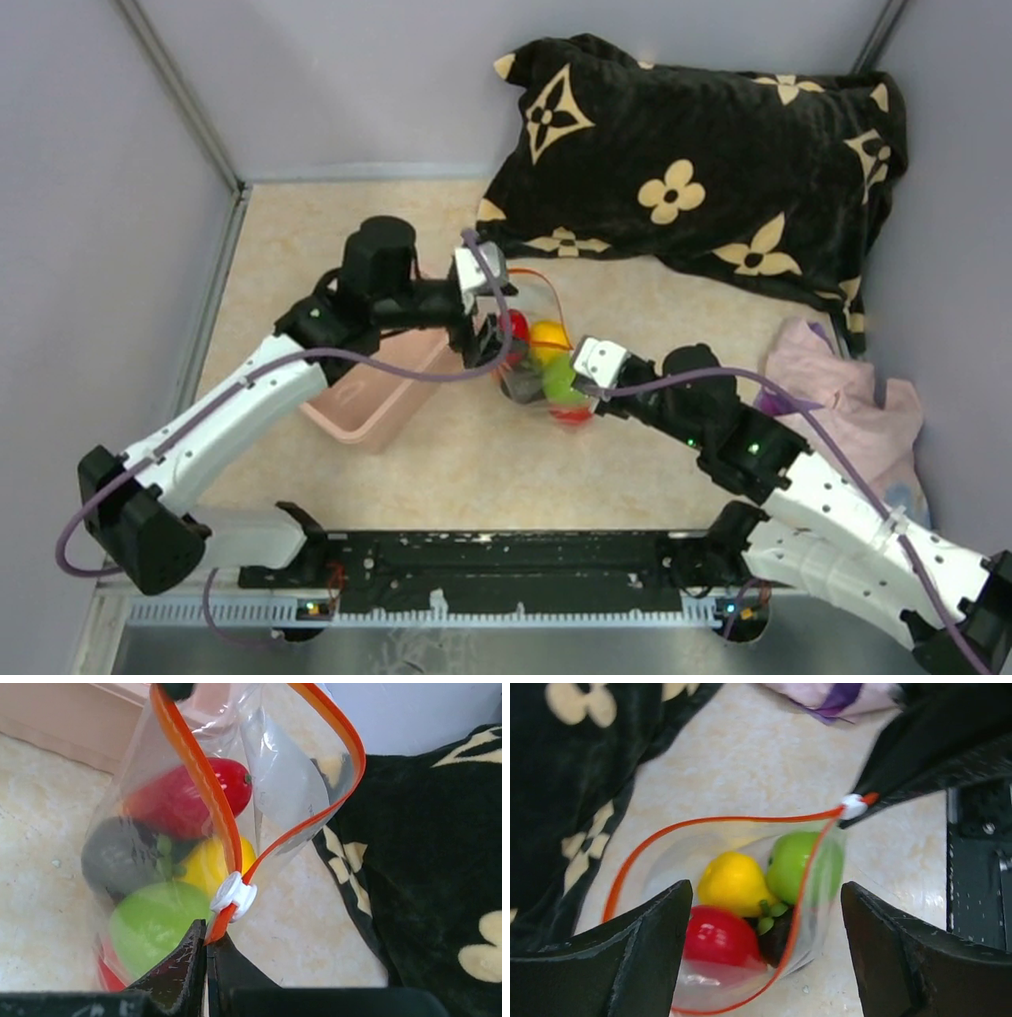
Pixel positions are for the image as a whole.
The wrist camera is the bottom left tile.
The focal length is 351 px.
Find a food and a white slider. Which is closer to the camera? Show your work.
Food: at (154, 921), depth: about 19.1 cm
White slider: at (234, 895), depth: about 11.3 cm
Comparison: 11.3 < 19.1
Answer: white slider
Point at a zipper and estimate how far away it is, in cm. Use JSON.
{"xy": [199, 770], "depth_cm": 13.1}
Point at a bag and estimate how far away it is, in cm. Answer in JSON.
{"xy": [288, 774], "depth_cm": 26.2}
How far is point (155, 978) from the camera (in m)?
0.08
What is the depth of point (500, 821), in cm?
36.8
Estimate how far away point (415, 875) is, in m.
0.42
